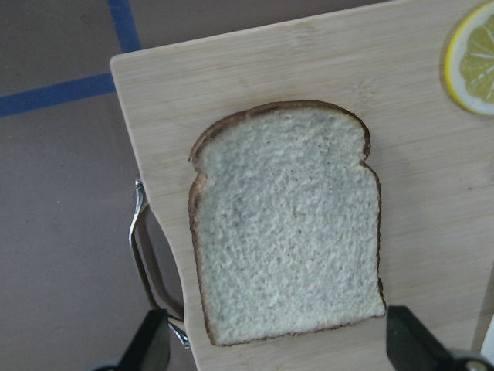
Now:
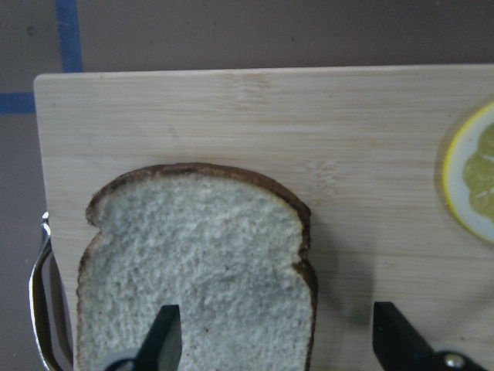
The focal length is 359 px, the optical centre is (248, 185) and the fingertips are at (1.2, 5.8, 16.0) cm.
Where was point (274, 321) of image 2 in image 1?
[350, 208]
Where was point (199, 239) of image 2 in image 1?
[287, 162]
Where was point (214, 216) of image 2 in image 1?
[295, 140]
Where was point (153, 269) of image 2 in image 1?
[252, 195]
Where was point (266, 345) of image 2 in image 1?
[346, 228]
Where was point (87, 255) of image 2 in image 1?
[199, 198]
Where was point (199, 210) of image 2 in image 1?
[283, 139]
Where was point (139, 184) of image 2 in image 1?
[233, 129]
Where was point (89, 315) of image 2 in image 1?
[205, 247]
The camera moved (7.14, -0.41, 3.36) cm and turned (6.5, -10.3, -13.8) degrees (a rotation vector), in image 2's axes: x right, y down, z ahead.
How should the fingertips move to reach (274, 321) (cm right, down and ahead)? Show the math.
Match in image 1: (350, 208)
Lens distortion: small
Corrected for the turn = (350, 208) rotated by (-6.5, 10.3, 13.8) degrees = (412, 286)
Parallax in x = 412 - 274 = 138 px
Pixels from centre = 412 - 248 = 164 px
Depth = (focal length × move right - pixels from centre × move ahead) / parallax = (359 × 7.14 - 164 × 3.36) / 138 = (2563.26 - 551.04) / 138 = 2012.22 / 138 = 14.6 cm
Right of the camera = (x - centre x) × depth / focal length = (274 - 248) × 14.6 / 359 = 1.1 cm
Down from the camera = (y - centre y) × depth / focal length = (321 - 185) × 14.6 / 359 = 5.5 cm
Offset = (right, down, depth) - fingertips = (1.1, 5.5, 14.6) - (1.2, 5.8, 16.0) = (-0.1, -0.3, -1.4) cm
Between the fingers? yes
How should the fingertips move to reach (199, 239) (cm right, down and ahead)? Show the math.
Match in image 1: (287, 162)
Lens distortion: small
Corrected for the turn = (287, 162) rotated by (-6.5, 10.3, 13.8) degrees = (353, 221)
Parallax in x = 353 - 199 = 154 px
Pixels from centre = 353 - 248 = 105 px
Depth = (focal length × move right - pixels from centre × move ahead) / parallax = (359 × 7.14 - 105 × 3.36) / 154 = (2563.26 - 352.8) / 154 = 2210.46 / 154 = 14.4 cm
Right of the camera = (x - centre x) × depth / focal length = (199 - 248) × 14.4 / 359 = -2.0 cm
Down from the camera = (y - centre y) × depth / focal length = (239 - 185) × 14.4 / 359 = 2.2 cm
Offset = (right, down, depth) - fingertips = (-2.0, 2.2, 14.4) - (1.2, 5.8, 16.0) = (-3.2, -3.6, -1.6) cm
Between the fingers? no
